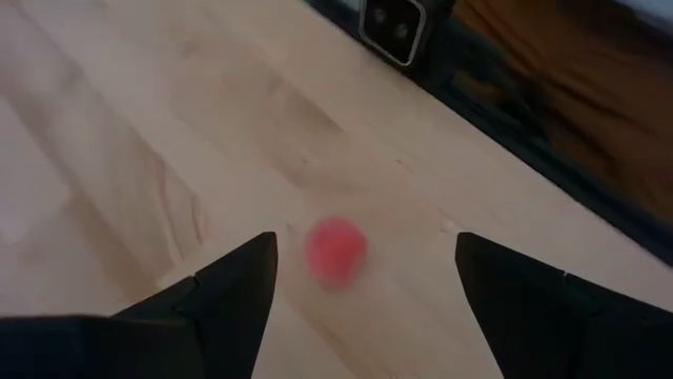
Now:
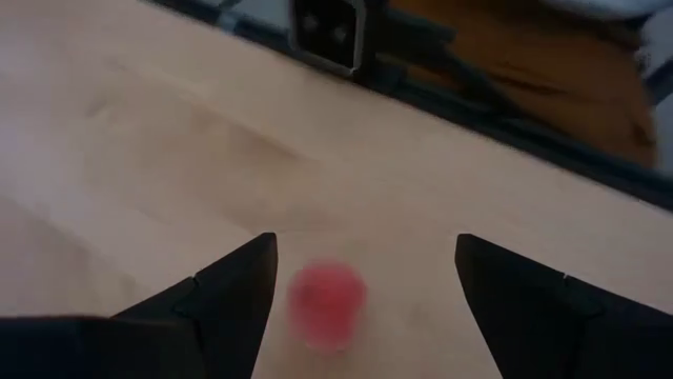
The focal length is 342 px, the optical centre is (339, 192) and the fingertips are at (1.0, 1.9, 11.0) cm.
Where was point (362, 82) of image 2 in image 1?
[411, 76]
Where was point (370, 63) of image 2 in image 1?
[422, 62]
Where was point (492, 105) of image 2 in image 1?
[521, 123]
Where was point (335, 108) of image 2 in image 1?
[382, 93]
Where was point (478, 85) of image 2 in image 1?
[514, 103]
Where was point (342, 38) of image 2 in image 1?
[403, 34]
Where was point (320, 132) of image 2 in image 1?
[363, 111]
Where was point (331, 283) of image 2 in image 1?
[340, 238]
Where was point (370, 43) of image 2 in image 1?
[426, 46]
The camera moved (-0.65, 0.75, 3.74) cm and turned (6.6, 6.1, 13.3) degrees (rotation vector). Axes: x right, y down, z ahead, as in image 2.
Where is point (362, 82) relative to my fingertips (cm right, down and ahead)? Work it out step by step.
In image 1: (411, 76)
Lens distortion: small
Corrected for the turn = (411, 76) rotated by (-6.6, -6.1, -13.3) degrees = (349, 111)
Disparity in y = 111 - 82 = 29 px
Pixels from centre = 111 - 192 = -81 px
Depth = (focal length * move down - pixels from centre * move ahead) / disparity = (342 * 0.75 - (-81) * 3.74) / 29 = (256.5 - (-302.94)) / 29 = 559.44 / 29 = 19.3 cm
Right of the camera = (x - centre x) * depth / focal length = (362 - 339) * 19.3 / 342 = 1.3 cm
Down from the camera = (y - centre y) * depth / focal length = (82 - 192) * 19.3 / 342 = -6.2 cm
Offset = (right, down, depth) - fingertips = (1.3, -6.2, 19.3) - (1.0, 1.9, 11.0) = (0.3, -8.1, 8.3) cm
Between the fingers? no
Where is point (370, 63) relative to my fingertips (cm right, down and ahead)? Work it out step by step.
In image 1: (422, 62)
Lens distortion: small
Corrected for the turn = (422, 62) rotated by (-6.6, -6.1, -13.3) degrees = (356, 96)
Disparity in y = 96 - 63 = 33 px
Pixels from centre = 96 - 192 = -96 px
Depth = (focal length * move down - pixels from centre * move ahead) / disparity = (342 * 0.75 - (-96) * 3.74) / 33 = (256.5 - (-359.04)) / 33 = 615.54 / 33 = 18.7 cm
Right of the camera = (x - centre x) * depth / focal length = (370 - 339) * 18.7 / 342 = 1.7 cm
Down from the camera = (y - centre y) * depth / focal length = (63 - 192) * 18.7 / 342 = -7.1 cm
Offset = (right, down, depth) - fingertips = (1.7, -7.1, 18.7) - (1.0, 1.9, 11.0) = (0.7, -9.0, 7.7) cm
Between the fingers? no
